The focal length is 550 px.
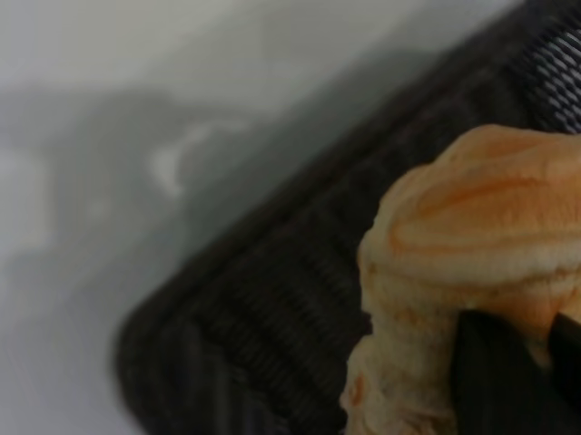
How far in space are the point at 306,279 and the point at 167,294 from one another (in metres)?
0.08

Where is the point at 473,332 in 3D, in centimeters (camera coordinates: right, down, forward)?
(3.6, 2.2, 11.5)

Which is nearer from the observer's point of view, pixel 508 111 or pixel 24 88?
pixel 24 88

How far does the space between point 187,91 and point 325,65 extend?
0.08 metres

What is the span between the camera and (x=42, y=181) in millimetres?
272

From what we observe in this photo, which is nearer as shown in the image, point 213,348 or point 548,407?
point 548,407

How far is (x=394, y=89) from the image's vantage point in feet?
1.09

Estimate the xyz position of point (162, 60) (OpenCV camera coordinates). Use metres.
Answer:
(-0.068, -0.084, 0.285)

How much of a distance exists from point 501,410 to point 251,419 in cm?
24.7

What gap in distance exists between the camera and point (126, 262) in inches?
11.41

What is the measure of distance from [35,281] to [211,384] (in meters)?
0.11

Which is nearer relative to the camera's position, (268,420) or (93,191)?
(93,191)

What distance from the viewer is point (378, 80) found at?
0.33 meters

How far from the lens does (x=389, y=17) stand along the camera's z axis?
32.5cm

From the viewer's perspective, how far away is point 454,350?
125 mm

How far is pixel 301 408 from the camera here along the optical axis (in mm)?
323

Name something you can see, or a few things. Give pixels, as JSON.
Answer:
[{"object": "bread", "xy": [472, 263]}]

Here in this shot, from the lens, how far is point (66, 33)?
0.27 m
